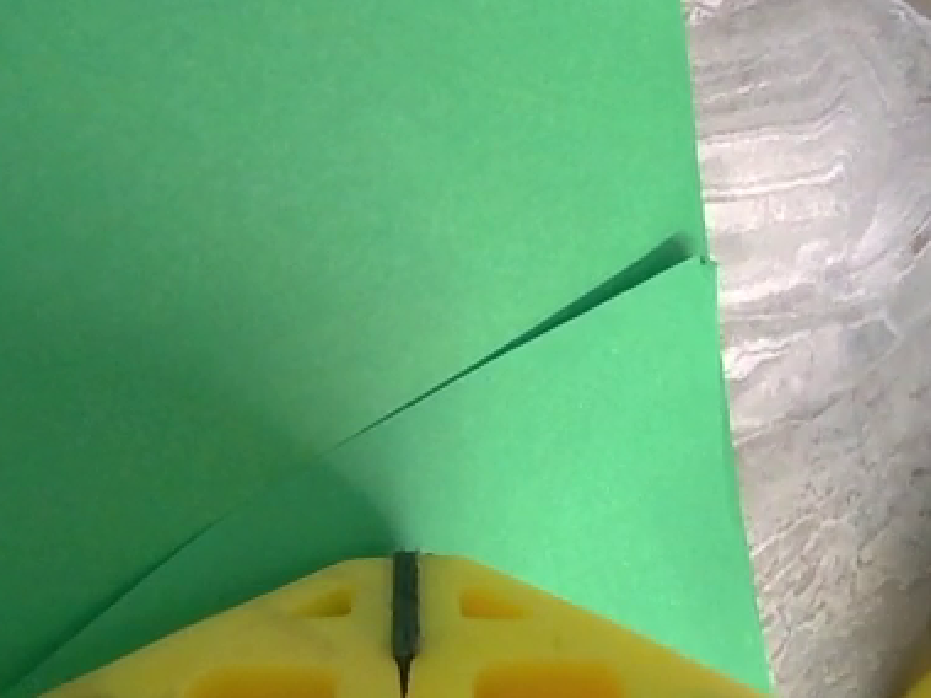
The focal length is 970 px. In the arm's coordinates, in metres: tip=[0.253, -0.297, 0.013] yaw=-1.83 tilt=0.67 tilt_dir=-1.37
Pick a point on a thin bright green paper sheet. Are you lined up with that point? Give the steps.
Thin bright green paper sheet: at (126, 65)
Where the gripper would land if it went straight down: (384, 602)
Error right in the picture ≈ -0.024 m
Error up in the picture ≈ 0.053 m
Picture right, in the arm's axes = (cos(yaw), sin(yaw)) = (cos(-1.83), sin(-1.83)) = (-0.256, -0.967)
Picture up, in the arm's axes = (-sin(yaw), cos(yaw)) = (0.967, -0.256)
Move = error right × picture right + error up × picture up = -0.024 × (-0.256, -0.967) + 0.053 × (0.967, -0.256) = (0.057, 0.010) m
New position = tip + move = (0.253, -0.297) + (0.057, 0.010) = (0.310, -0.287) m
Distance to move = √(0.057² + 0.010²) = 0.058 m
Lined up (within 0.02 m)? 0.058 ≥ 0.02, so no
